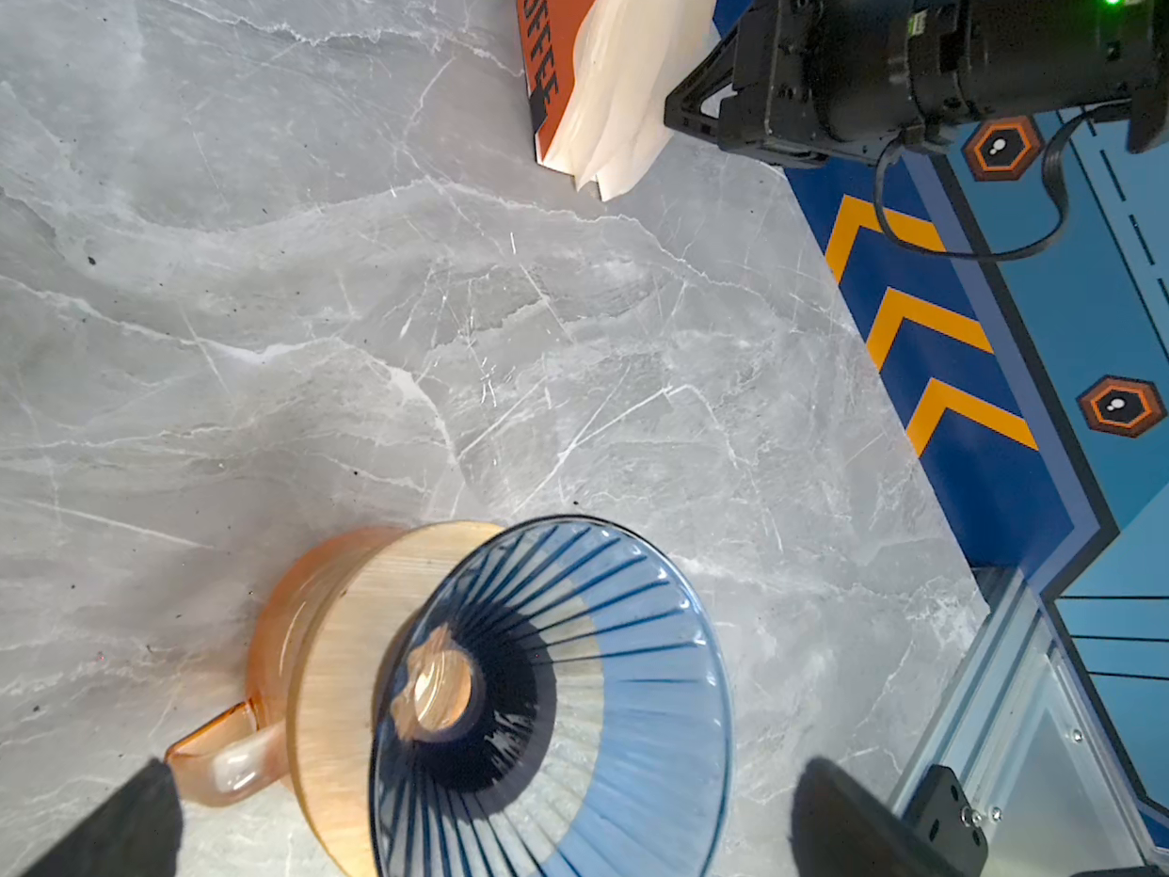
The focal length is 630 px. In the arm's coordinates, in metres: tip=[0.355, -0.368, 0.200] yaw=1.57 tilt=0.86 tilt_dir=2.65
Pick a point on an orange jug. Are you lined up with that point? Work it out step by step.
Orange jug: pixel (335, 667)
Where the gripper would land if lowered straight down: (329, 725)
Error right in the picture ~ 0.001 m
Error up in the picture ~ 0.013 m
Picture right, in the arm's axes = (cos(yaw), sin(yaw)) = (cos(1.57), sin(1.57)) = (0.001, 1.000)
Picture up, in the arm's axes = (-sin(yaw), cos(yaw)) = (-1.000, 0.001)
Move = error right * picture right + error up * picture up = 0.001 * (0.001, 1.000) + 0.013 * (-1.000, 0.001) = (-0.013, 0.001) m
Goal = tip + move = (0.355, -0.368) + (-0.013, 0.001) = (0.342, -0.367) m
Distance to move = sqrt((-0.013)**2 + 0.001**2) = 0.013 m
Lined up (within 0.02 m)? 0.013 < 0.02, so yes
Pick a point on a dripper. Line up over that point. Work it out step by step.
Dripper: pixel (550, 765)
Where the gripper would land if lowered straight down: (329, 725)
Error right in the picture ~ 0.064 m
Error up in the picture ~ -0.014 m
Picture right, in the arm's axes = (cos(yaw), sin(yaw)) = (cos(1.57), sin(1.57)) = (0.001, 1.000)
Picture up, in the arm's axes = (-sin(yaw), cos(yaw)) = (-1.000, 0.001)
Move = error right * picture right + error up * picture up = 0.064 * (0.001, 1.000) + (-0.014) * (-1.000, 0.001) = (0.014, 0.064) m
Goal = tip + move = (0.355, -0.368) + (0.014, 0.064) = (0.369, -0.304) m
Distance to move = sqrt(0.014**2 + 0.064**2) = 0.066 m
Lined up already (within 0.02 m)? 0.066 >= 0.02, so no
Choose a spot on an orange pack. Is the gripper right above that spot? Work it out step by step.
Orange pack: pixel (555, 52)
Where the gripper would land if lowered straight down: (329, 725)
Error right in the picture ~ 0.120 m
Error up in the picture ~ 0.304 m
Picture right, in the arm's axes = (cos(yaw), sin(yaw)) = (cos(1.57), sin(1.57)) = (0.001, 1.000)
Picture up, in the arm's axes = (-sin(yaw), cos(yaw)) = (-1.000, 0.001)
Move = error right * picture right + error up * picture up = 0.120 * (0.001, 1.000) + 0.304 * (-1.000, 0.001) = (-0.304, 0.120) m
Goal = tip + move = (0.355, -0.368) + (-0.304, 0.120) = (0.051, -0.248) m
Distance to move = sqrt((-0.304)**2 + 0.120**2) = 0.327 m
Lined up (within 0.02 m)? 0.327 >= 0.02, so no
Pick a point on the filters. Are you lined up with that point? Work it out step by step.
Filters: pixel (638, 32)
Where the gripper would land if lowered straight down: (329, 725)
Error right in the picture ~ 0.132 m
Error up in the picture ~ 0.277 m
Picture right, in the arm's axes = (cos(yaw), sin(yaw)) = (cos(1.57), sin(1.57)) = (0.001, 1.000)
Picture up, in the arm's axes = (-sin(yaw), cos(yaw)) = (-1.000, 0.001)
Move = error right * picture right + error up * picture up = 0.132 * (0.001, 1.000) + 0.277 * (-1.000, 0.001) = (-0.277, 0.132) m
Goal = tip + move = (0.355, -0.368) + (-0.277, 0.132) = (0.078, -0.236) m
Distance to move = sqrt((-0.277)**2 + 0.132**2) = 0.307 m
Lined up (within 0.02 m)? 0.307 >= 0.02, so no
